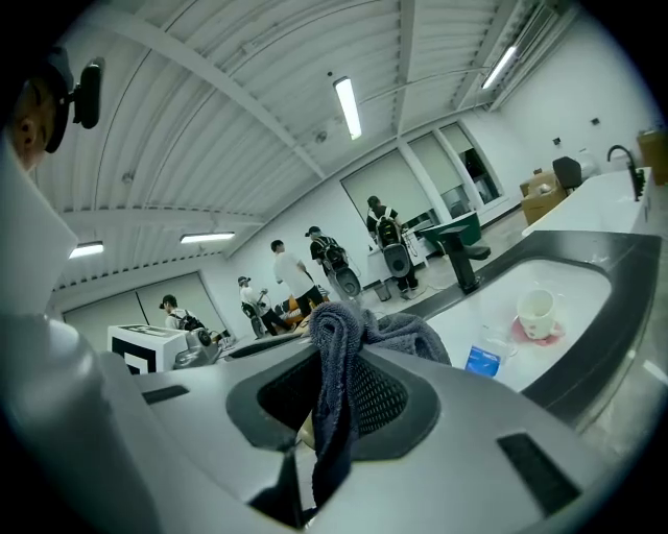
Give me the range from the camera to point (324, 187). Approximately 3.48 m
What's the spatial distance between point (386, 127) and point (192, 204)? Approximately 3.99 m
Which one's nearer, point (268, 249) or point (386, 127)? Point (386, 127)
